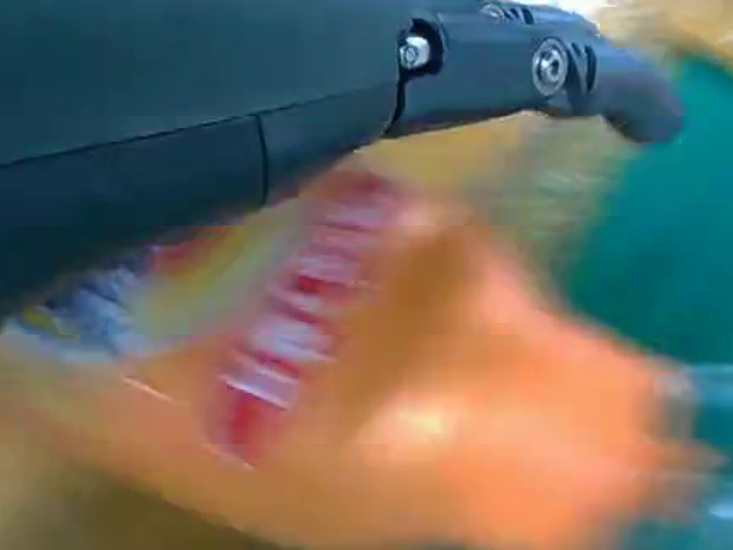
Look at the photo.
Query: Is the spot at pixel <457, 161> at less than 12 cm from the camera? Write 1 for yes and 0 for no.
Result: 0
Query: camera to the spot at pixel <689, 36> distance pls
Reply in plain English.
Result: I'd estimate 26.6 cm.
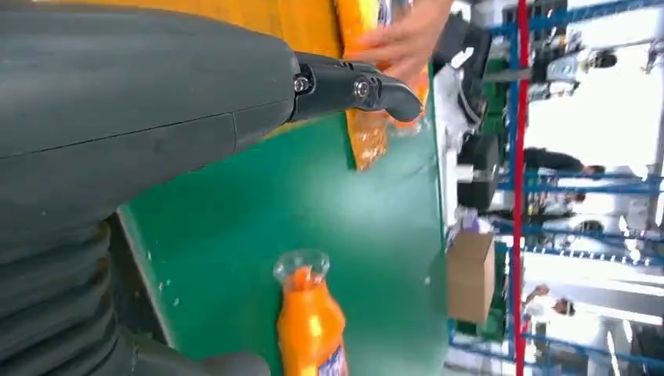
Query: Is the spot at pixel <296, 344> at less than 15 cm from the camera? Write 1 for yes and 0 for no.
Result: 0
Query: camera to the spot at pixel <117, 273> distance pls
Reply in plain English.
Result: I'd estimate 26.3 cm.
